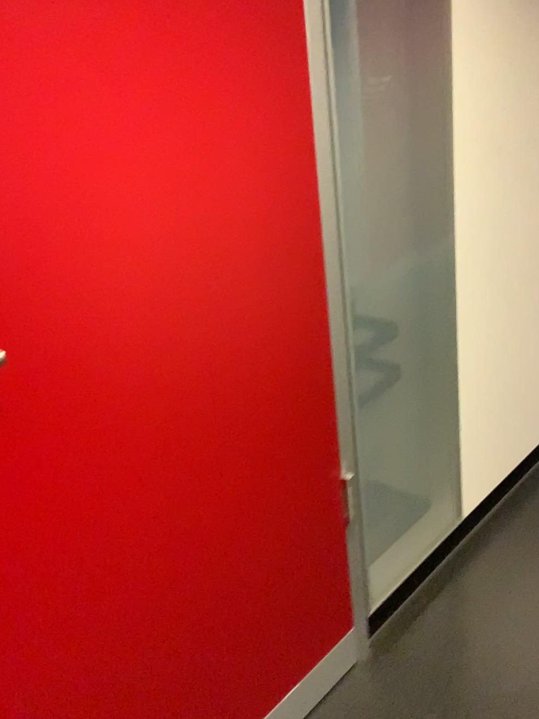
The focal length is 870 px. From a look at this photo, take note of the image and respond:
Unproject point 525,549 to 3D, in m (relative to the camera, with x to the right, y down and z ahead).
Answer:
(0.71, 0.53, 2.42)

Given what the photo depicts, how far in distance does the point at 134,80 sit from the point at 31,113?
7.4 inches

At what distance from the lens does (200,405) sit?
1512mm

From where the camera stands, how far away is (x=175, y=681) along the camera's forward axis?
1596mm

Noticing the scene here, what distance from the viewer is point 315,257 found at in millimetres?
1712

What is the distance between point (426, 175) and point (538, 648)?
114 centimetres

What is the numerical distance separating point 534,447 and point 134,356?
181 cm

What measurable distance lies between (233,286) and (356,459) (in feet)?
2.03

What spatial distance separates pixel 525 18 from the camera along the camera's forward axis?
223cm

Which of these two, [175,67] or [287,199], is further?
[287,199]

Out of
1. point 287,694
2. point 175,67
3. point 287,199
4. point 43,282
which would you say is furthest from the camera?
point 287,694

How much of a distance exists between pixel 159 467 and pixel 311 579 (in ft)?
1.96

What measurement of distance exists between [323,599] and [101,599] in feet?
2.23

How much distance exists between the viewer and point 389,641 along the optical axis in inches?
84.1

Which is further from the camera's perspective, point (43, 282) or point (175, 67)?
point (175, 67)

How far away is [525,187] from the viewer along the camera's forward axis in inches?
94.6

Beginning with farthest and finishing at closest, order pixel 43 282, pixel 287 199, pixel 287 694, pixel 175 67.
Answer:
pixel 287 694
pixel 287 199
pixel 175 67
pixel 43 282

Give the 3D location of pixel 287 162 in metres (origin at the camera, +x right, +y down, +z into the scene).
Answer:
(0.03, -0.36, 1.59)

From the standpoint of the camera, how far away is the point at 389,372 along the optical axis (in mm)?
2028

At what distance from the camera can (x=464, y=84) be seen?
2.03 metres

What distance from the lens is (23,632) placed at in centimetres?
131

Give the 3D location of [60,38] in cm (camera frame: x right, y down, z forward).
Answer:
(-28, -43, 117)
